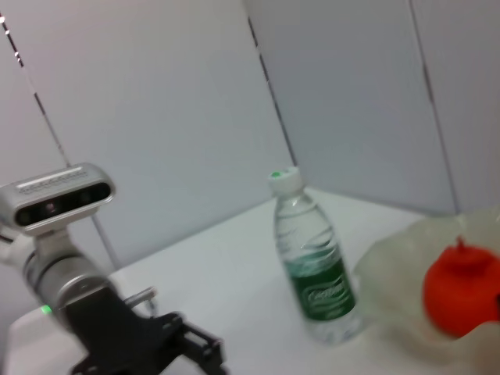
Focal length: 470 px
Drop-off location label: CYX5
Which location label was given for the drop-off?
The drop-off location label is CYX5.
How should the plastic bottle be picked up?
Grip it gently around the middle and keep it upright so the thin plastic isn't crushed.
is the bottle @ (312, 270) over 7.9cm wide
No
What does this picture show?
It shows a robot arm with a camera on a white surface, near a green-labelled bottle and a pale bowl-like container with a red object in it.
Please tell me how long the bottle @ (312, 270) is.
17.7cm
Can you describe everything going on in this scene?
A clear plastic bottle with a green label and a white cap stands on a white surface, next to a pale bowl-like container holding a round red object. On the left is a robot arm with a silver camera mounted on it and a dark gripper. Plain light-grey panels form the background.
